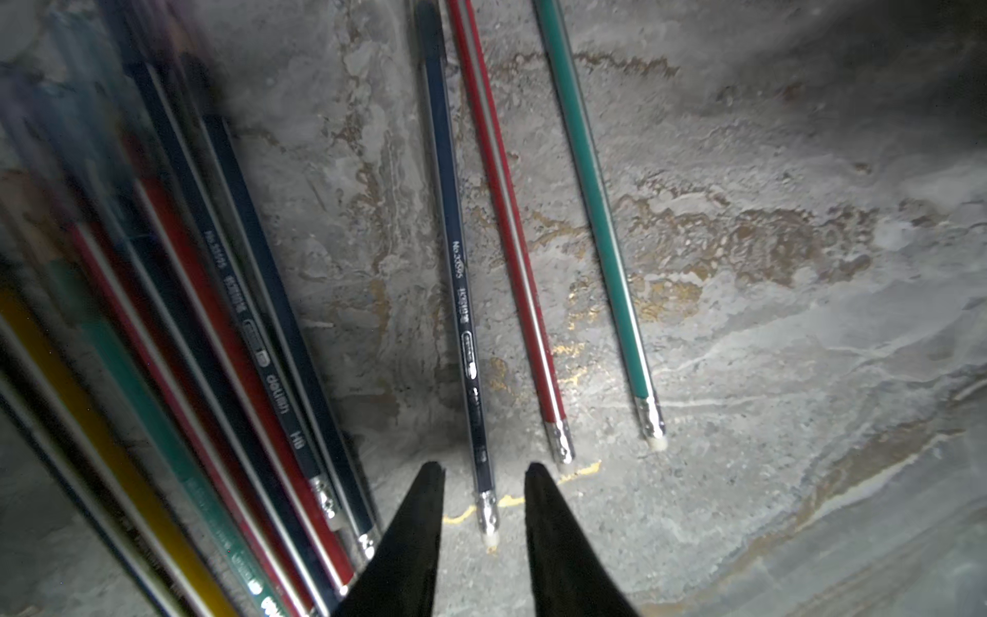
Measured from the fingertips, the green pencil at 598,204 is 8.9 centimeters away.
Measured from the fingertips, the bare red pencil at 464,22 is 13.5 centimeters away.
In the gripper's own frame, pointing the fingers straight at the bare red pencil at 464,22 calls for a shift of 0.7 centimeters to the left and 11.1 centimeters up.
